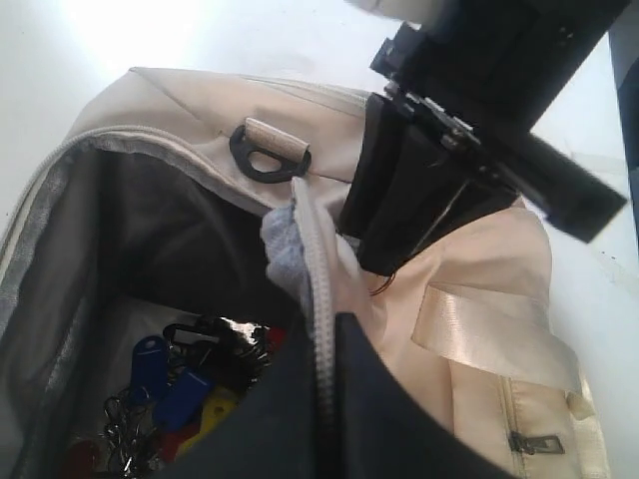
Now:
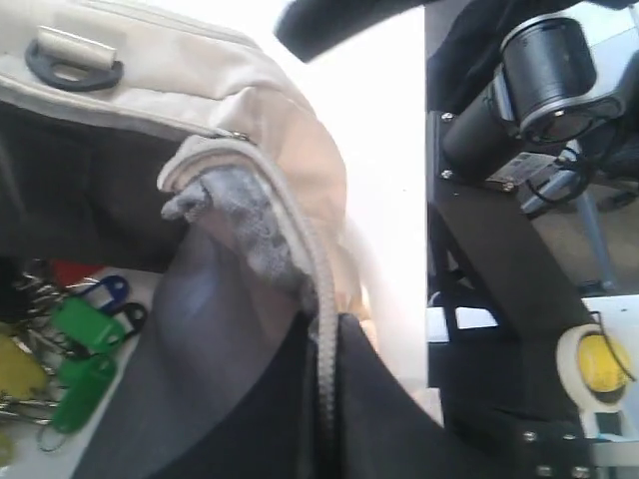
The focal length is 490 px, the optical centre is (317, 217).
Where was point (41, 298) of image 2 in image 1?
[261, 366]
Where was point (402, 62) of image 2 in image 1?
[600, 115]
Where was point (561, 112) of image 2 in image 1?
out of view
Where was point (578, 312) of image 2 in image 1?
out of view
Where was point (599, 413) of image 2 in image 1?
out of view
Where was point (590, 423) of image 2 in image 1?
out of view
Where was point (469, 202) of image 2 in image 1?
out of view
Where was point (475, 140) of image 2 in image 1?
out of view
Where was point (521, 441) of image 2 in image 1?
out of view
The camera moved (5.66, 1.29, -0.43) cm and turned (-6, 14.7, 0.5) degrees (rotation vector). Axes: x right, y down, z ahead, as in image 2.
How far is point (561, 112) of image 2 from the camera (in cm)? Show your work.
In image 1: out of view, so can't triangulate
Depth ≈ 39.4 cm
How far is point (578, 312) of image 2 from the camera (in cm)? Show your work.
In image 1: out of view, so can't triangulate
Depth ≈ 58.0 cm
